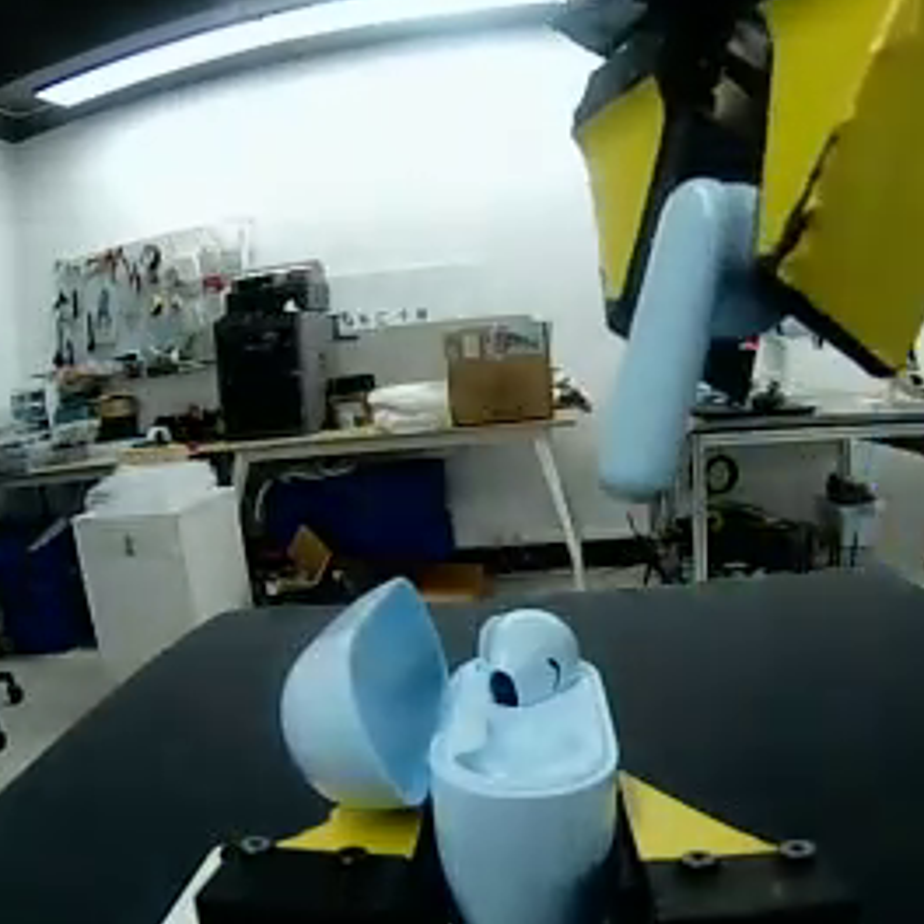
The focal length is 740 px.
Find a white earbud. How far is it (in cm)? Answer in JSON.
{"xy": [530, 652], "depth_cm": 10.5}
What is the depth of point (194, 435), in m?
2.908
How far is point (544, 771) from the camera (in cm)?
8.5
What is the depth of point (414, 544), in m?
2.812
